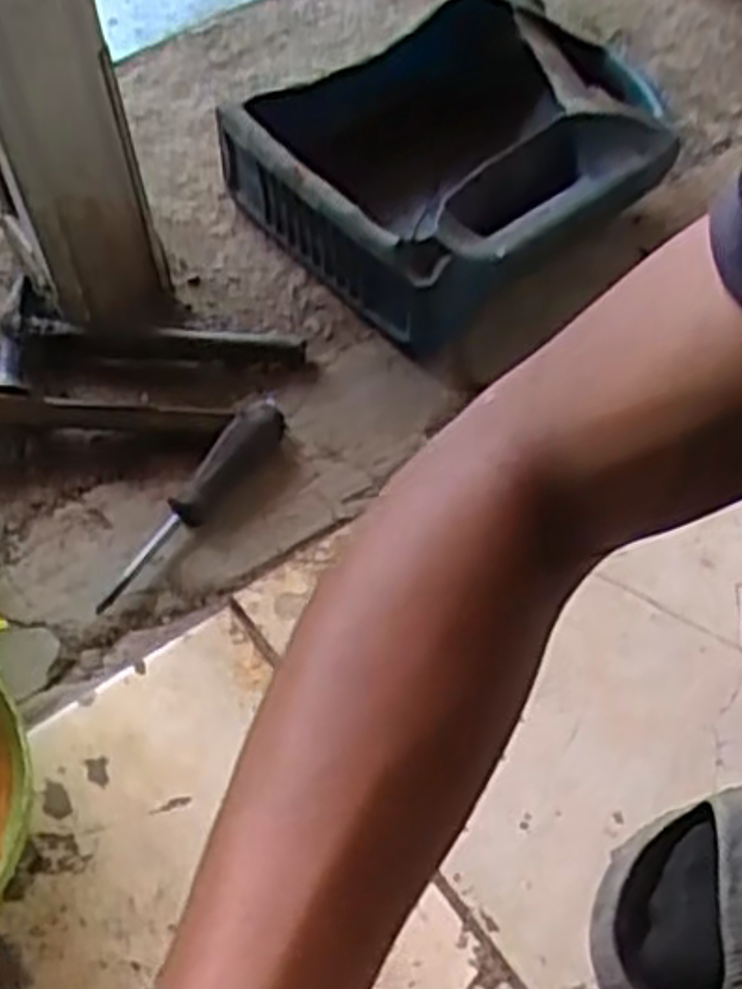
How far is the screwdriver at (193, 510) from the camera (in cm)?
71.6
